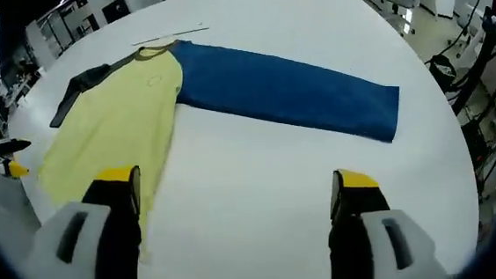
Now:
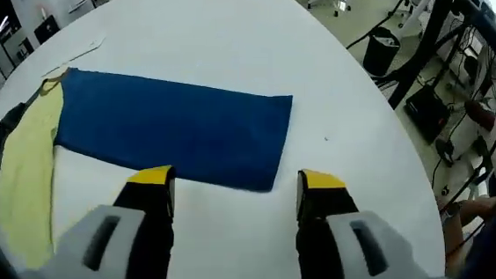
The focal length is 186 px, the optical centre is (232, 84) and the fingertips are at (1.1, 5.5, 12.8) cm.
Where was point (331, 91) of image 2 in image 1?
[416, 94]
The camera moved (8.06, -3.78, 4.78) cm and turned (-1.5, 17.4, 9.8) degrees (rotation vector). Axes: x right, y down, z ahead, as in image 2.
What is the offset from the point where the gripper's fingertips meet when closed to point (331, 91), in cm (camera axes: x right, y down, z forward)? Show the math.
Same point in image 1: (416, 94)
Lens distortion: too large to triangulate
Depth by eye ≈ 18.3 cm
Right of the camera ≈ 10.9 cm
Down from the camera ≈ 0.7 cm
From the fingertips = (right, down, depth) - fingertips = (10.9, 0.7, 18.3) - (1.1, 5.5, 12.8) = (9.8, -4.8, 5.5) cm
Between the fingers? no
